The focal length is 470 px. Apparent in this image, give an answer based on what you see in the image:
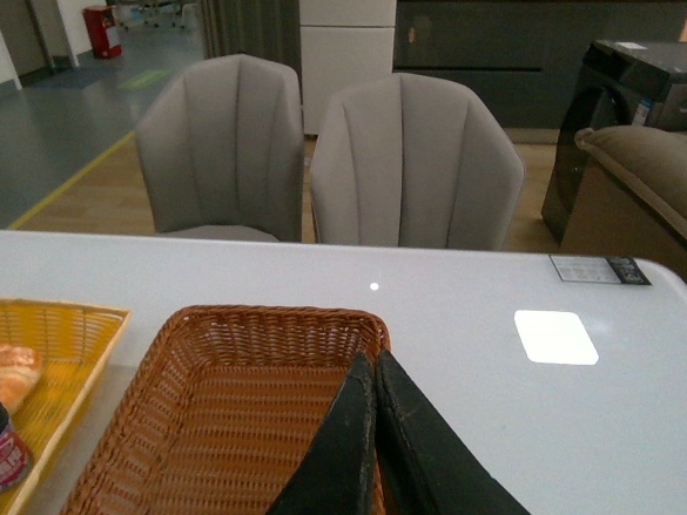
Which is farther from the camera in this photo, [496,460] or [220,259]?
[220,259]

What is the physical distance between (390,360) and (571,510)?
0.442 metres

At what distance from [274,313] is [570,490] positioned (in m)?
0.344

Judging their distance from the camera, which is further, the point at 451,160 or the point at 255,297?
the point at 451,160

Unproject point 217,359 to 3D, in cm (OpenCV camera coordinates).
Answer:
(-14.7, 11.9, 54.2)

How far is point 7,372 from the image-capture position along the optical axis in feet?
1.550

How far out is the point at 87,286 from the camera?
2.257 ft

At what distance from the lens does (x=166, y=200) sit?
1257 millimetres

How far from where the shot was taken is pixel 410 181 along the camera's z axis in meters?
1.032

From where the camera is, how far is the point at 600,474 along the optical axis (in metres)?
0.459

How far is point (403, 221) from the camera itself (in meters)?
1.066

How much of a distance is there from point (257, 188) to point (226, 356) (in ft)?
2.426

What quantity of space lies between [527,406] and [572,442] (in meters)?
0.056

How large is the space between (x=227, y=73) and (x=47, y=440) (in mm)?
918

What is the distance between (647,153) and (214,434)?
1.355m

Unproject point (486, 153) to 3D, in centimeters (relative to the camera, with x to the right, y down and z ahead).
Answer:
(30.0, -21.9, 98.5)

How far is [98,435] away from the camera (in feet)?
1.520

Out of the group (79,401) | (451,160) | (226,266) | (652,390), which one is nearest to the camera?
(79,401)

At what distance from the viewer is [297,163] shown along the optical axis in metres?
1.118

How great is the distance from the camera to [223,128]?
116.0 centimetres

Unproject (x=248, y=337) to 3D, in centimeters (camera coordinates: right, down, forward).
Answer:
(-11.0, 9.2, 53.7)

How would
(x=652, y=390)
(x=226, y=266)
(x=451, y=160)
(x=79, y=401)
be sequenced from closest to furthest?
(x=79, y=401) < (x=652, y=390) < (x=226, y=266) < (x=451, y=160)

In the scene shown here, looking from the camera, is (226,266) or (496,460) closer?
(496,460)
